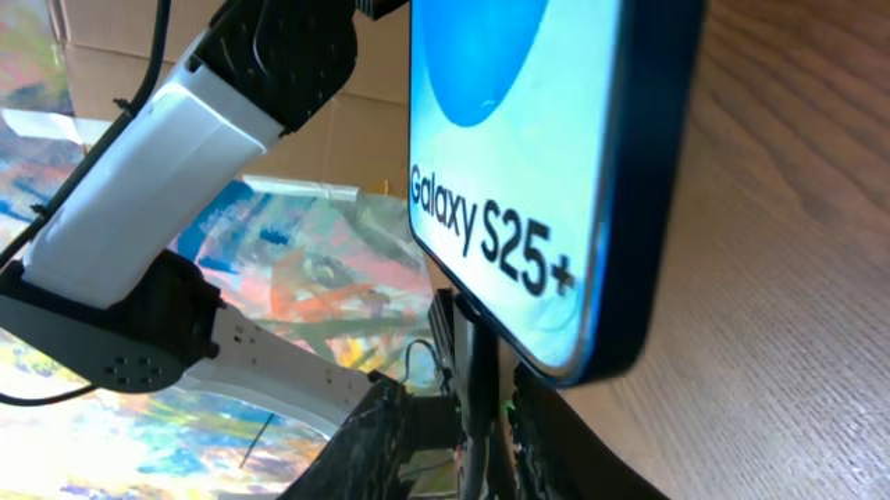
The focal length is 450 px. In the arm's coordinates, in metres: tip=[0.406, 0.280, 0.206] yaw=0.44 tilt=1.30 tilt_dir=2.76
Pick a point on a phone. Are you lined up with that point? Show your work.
Phone: pixel (551, 77)
Where the gripper would land, going straight down: right of the image
Error right in the image ≈ 0.060 m (as if seen from straight overhead; perspective puts the point's pixel left of the landing spot)
Error up in the image ≈ 0.035 m
Image right, in the arm's axes = (cos(yaw), sin(yaw)) = (cos(0.44), sin(0.44)) = (0.905, 0.426)
Image up, in the arm's axes = (-sin(yaw), cos(yaw)) = (-0.426, 0.905)
Move = error right · image right + error up · image up = 0.060 · (0.905, 0.426) + 0.035 · (-0.426, 0.905) = (0.039, 0.057) m
Goal = tip + move = (0.406, 0.280) + (0.039, 0.057) = (0.445, 0.337) m
Length of the move = √(0.039² + 0.057²) = 0.069 m
Lined up (within 0.02 m)? 0.069 ≥ 0.02, so no
